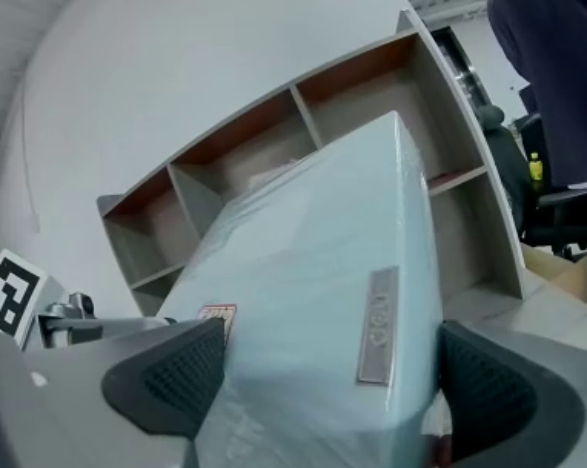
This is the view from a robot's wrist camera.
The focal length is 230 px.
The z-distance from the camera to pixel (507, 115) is 204.6 centimetres.
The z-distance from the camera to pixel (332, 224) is 10.6 centimetres.
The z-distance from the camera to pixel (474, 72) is 210.2 centimetres.
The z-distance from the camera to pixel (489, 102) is 213.5 centimetres.
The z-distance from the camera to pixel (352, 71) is 37.0 centimetres.
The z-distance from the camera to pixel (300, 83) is 35.9 centimetres.
